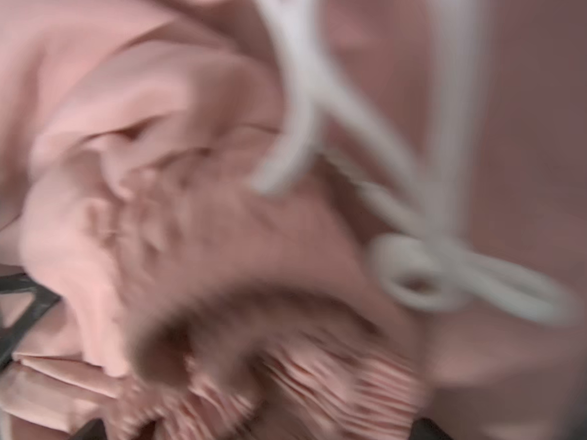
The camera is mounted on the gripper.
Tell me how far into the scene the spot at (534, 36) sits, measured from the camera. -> In this image, the depth of the spot at (534, 36) is roughly 3.5 inches.
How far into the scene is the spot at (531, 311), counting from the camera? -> In camera coordinates, the spot at (531, 311) has a depth of 3.6 inches.
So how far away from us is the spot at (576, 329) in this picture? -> The distance from the camera to the spot at (576, 329) comes out to 3.6 inches.
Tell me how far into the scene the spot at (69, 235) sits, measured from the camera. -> The spot at (69, 235) sits 4.3 inches from the camera.
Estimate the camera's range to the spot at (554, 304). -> The spot at (554, 304) appears at a camera distance of 3.6 inches.
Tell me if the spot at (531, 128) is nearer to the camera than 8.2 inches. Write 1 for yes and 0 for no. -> 1
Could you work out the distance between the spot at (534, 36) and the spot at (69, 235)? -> Between the spot at (534, 36) and the spot at (69, 235), the distance is 5.6 inches.
